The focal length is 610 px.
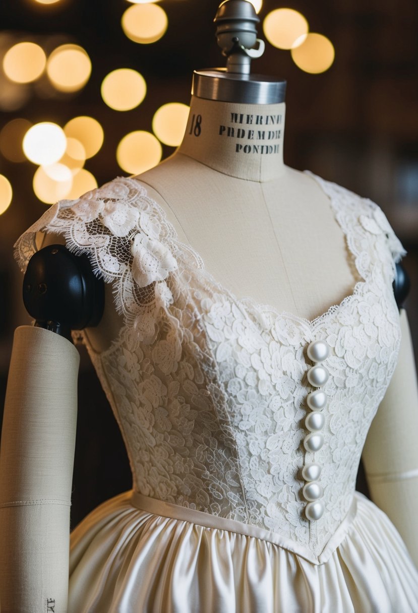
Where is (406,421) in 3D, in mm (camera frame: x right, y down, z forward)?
(352, 206, 1094)

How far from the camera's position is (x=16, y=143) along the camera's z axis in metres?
3.13

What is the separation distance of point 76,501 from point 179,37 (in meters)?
2.24

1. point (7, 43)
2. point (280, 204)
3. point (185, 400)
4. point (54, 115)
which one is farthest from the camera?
point (54, 115)

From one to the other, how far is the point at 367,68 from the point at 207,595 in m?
2.99

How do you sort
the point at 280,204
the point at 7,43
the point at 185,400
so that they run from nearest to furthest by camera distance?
the point at 185,400 < the point at 280,204 < the point at 7,43

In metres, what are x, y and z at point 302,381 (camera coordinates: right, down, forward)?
(0.13, 0.11, 0.86)

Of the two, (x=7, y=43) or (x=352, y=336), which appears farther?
(x=7, y=43)

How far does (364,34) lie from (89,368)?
219 centimetres

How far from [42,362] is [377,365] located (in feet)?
1.61

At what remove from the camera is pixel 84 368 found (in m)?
3.00

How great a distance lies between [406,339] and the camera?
3.68 feet

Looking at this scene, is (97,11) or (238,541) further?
(97,11)

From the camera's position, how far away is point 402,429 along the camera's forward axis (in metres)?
1.09

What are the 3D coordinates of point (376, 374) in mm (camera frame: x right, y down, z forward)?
(255, 103, 934)

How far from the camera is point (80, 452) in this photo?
2.69 metres

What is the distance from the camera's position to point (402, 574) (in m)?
0.95

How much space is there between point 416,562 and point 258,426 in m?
0.44

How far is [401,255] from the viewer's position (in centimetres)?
115

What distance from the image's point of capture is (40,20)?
2650 millimetres

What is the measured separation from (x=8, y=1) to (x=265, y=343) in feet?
7.37

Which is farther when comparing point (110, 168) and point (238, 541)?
point (110, 168)

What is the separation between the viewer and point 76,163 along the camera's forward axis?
2.98 metres
